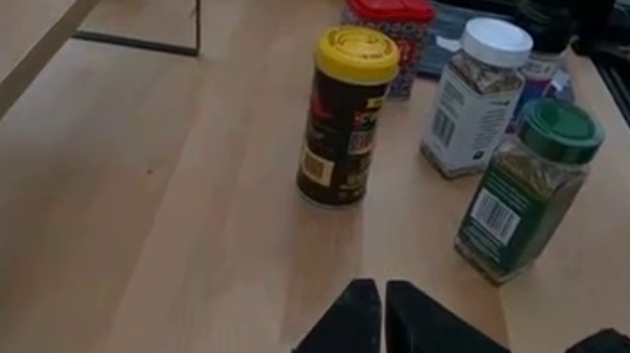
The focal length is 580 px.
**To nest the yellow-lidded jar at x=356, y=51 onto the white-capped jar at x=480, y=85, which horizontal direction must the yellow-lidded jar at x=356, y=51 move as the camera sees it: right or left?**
Right

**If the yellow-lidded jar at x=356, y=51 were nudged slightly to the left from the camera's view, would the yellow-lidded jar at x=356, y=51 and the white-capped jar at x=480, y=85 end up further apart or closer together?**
Further apart

